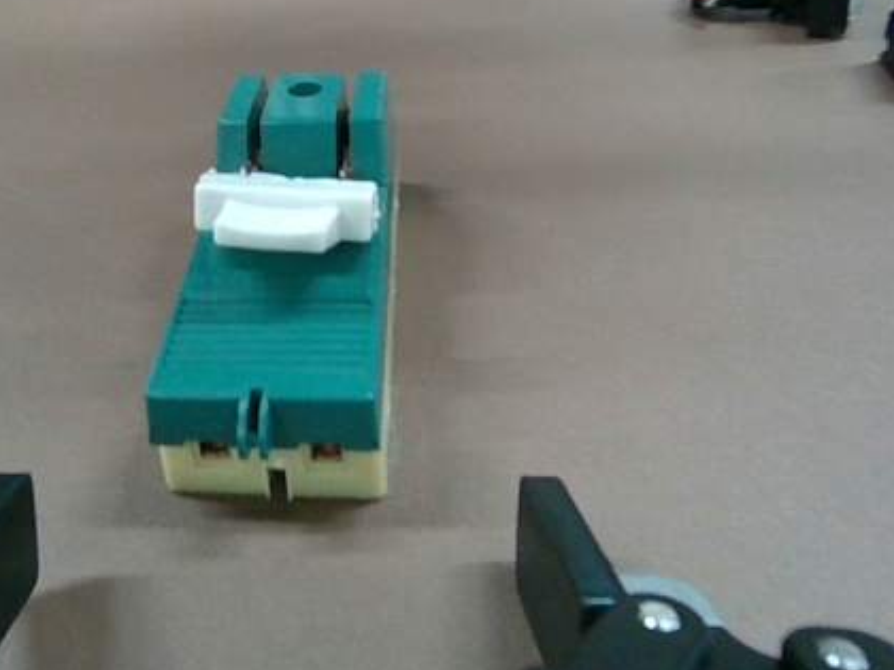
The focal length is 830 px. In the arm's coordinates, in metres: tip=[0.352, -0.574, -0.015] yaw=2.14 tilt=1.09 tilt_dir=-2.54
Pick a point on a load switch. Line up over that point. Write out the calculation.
Load switch: at (277, 290)
Going straight down, the gripper lands at: (274, 524)
Error right in the image: about 0.002 m
Error up in the image: about 0.032 m
Image right, in the arm's axes = (cos(yaw), sin(yaw)) = (cos(2.14), sin(2.14)) = (-0.539, 0.842)
Image up, in the arm's axes = (-sin(yaw), cos(yaw)) = (-0.842, -0.539)
Move = error right * image right + error up * image up = 0.002 * (-0.539, 0.842) + 0.032 * (-0.842, -0.539) = (-0.028, -0.016) m
Target = tip + move = (0.352, -0.574) + (-0.028, -0.016) = (0.324, -0.590) m
Length of the move = sqrt((-0.028)^2 + (-0.016)^2) = 0.032 m
Lined up to begin with (within 0.02 m)? 0.032 >= 0.02, so no
